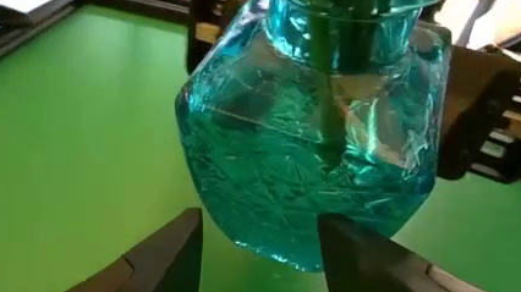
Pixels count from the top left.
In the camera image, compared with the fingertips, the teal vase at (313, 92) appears higher.
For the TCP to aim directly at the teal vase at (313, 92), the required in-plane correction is 1.3 centimeters to the right and 3.5 centimeters up.
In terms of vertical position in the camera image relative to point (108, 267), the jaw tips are further up.
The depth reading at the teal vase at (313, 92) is 10.3 centimeters.
